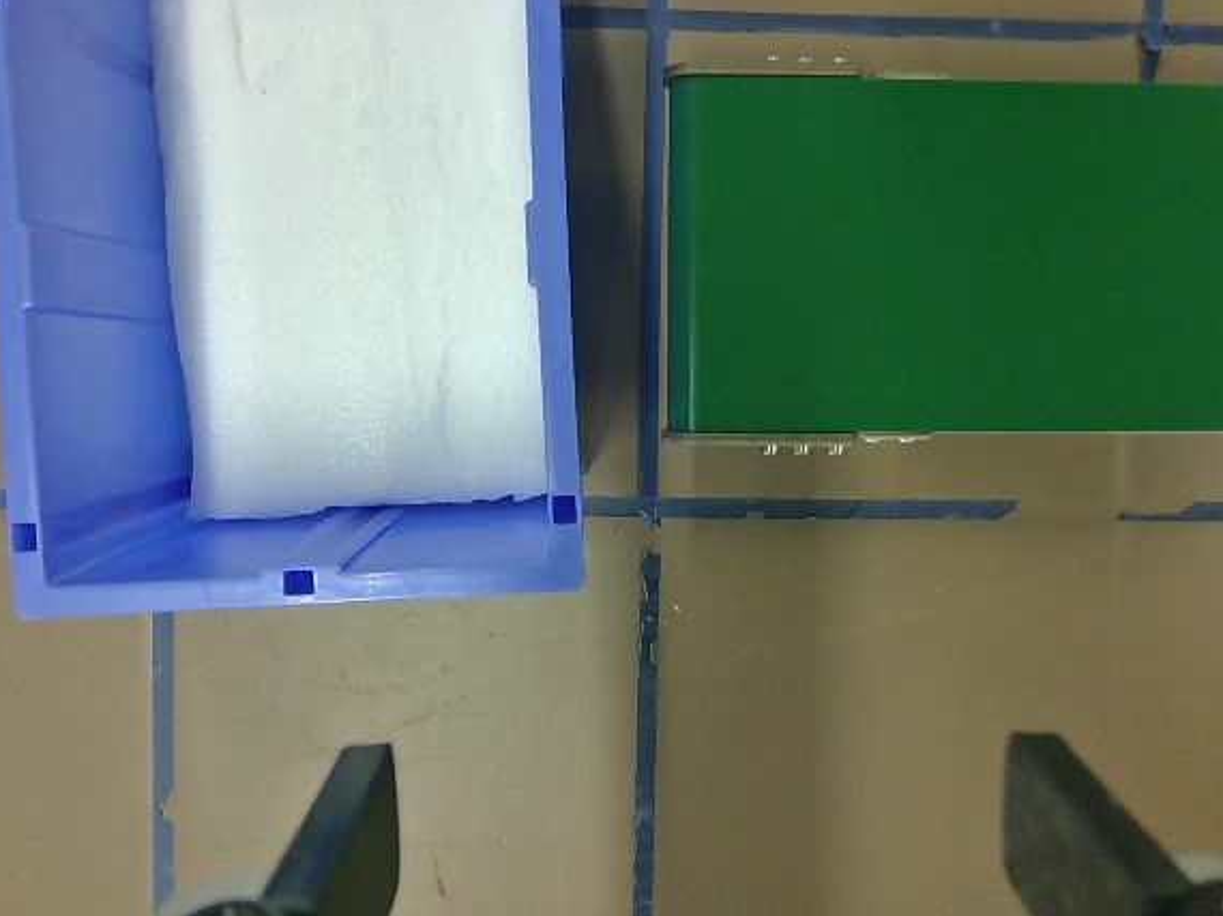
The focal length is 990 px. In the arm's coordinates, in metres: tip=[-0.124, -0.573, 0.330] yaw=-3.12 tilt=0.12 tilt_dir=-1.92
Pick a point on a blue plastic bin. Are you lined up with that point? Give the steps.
Blue plastic bin: pixel (106, 541)
Where the gripper would land: (618, 520)
Offset right in the picture ≈ -0.206 m
Offset up in the picture ≈ 0.008 m (as if seen from straight overhead; perspective puts the point's pixel below the landing spot)
Picture right, in the arm's axes = (cos(yaw), sin(yaw)) = (cos(-3.12), sin(-3.12)) = (-1.000, -0.022)
Picture up, in the arm's axes = (-sin(yaw), cos(yaw)) = (0.022, -1.000)
Move = offset right * picture right + offset up * picture up = -0.206 * (-1.000, -0.022) + 0.008 * (0.022, -1.000) = (0.206, -0.003) m
Goal = tip + move = (-0.124, -0.573) + (0.206, -0.003) = (0.082, -0.576) m
Length of the move = sqrt(0.206^2 + (-0.003)^2) = 0.206 m
Lined up (within 0.02 m)? 0.206 >= 0.02, so no
